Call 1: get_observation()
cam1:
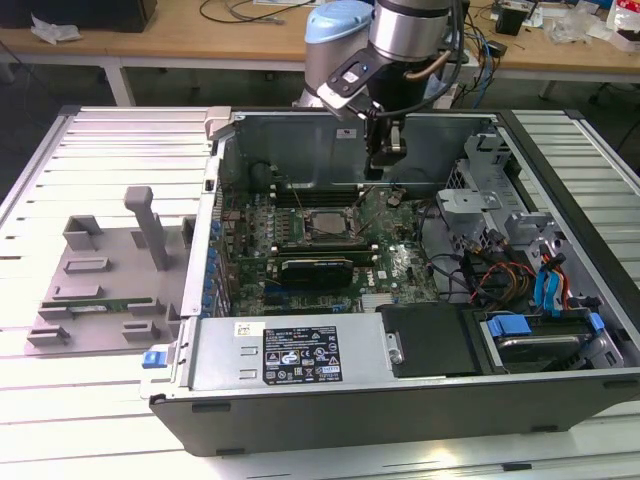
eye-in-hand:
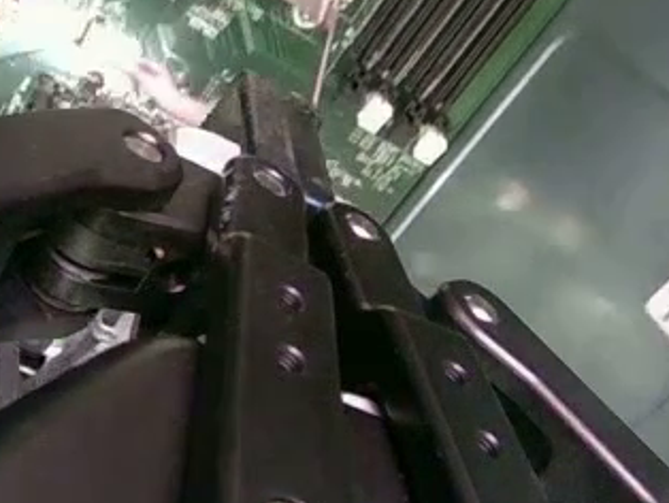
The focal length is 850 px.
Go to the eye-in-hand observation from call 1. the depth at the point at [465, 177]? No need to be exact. Approx. 27 centimeters.
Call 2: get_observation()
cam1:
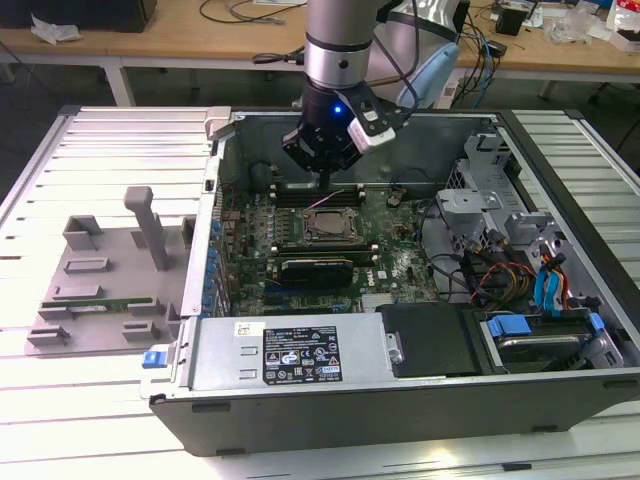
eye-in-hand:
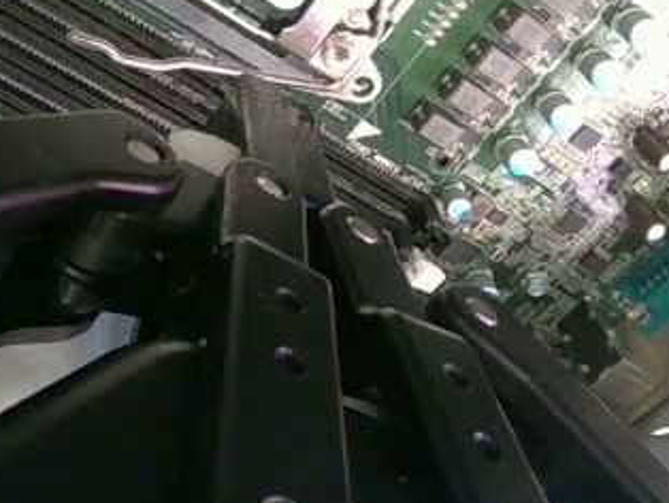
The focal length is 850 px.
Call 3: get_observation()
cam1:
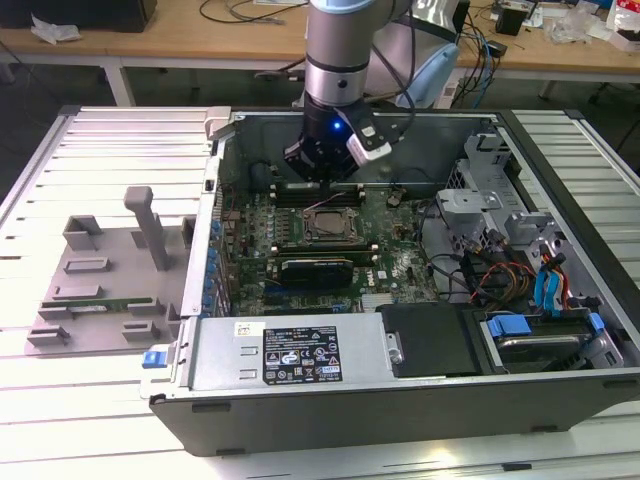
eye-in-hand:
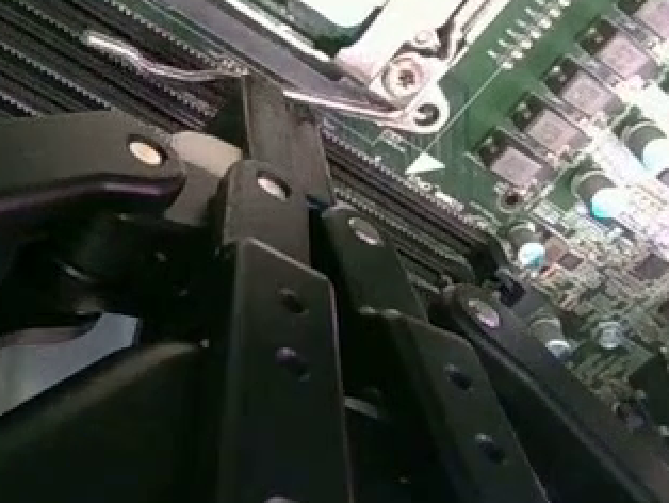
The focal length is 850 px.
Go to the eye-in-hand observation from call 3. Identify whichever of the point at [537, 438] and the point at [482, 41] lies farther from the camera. The point at [482, 41].
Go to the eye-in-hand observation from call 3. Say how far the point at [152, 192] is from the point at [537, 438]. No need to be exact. Approx. 6 centimeters.
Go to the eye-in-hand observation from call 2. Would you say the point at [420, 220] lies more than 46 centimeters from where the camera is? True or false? False.
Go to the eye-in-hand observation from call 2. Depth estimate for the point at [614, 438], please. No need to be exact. Approx. 11 centimeters.
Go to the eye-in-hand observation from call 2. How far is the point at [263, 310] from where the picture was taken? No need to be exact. Approx. 9 centimeters.
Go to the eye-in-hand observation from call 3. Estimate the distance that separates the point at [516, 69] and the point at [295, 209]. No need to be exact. Approx. 9 centimeters.
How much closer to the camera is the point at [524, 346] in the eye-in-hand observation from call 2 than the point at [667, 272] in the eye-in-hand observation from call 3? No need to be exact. 11 centimeters.
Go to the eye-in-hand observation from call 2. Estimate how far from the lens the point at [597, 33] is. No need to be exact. Approx. 22 centimeters.
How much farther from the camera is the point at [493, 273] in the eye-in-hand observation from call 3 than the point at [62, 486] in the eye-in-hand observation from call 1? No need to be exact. 14 centimeters.
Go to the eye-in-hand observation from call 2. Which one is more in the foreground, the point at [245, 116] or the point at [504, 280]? The point at [245, 116].
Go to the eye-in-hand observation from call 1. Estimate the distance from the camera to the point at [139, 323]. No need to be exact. Approx. 11 centimeters.
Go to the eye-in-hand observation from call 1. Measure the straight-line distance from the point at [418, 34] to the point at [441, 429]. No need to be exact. Approx. 18 centimeters.
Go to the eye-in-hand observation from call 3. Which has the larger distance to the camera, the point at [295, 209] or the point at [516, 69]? The point at [516, 69].
